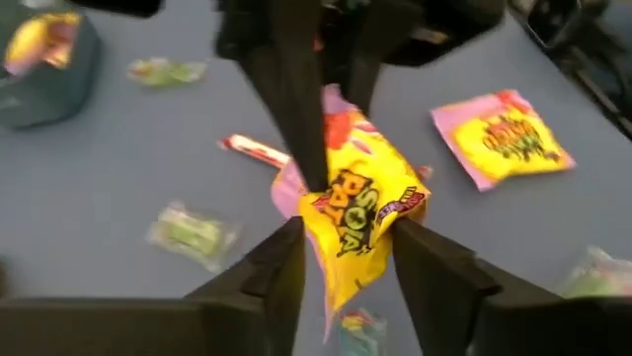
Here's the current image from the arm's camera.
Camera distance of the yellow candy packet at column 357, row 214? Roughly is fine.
Around 12 cm.
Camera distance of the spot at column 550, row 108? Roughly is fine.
Around 26 cm.
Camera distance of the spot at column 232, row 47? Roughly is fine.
Around 13 cm.
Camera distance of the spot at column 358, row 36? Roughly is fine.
Around 12 cm.
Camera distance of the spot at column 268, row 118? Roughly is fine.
Around 28 cm.
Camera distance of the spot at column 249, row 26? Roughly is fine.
Around 12 cm.
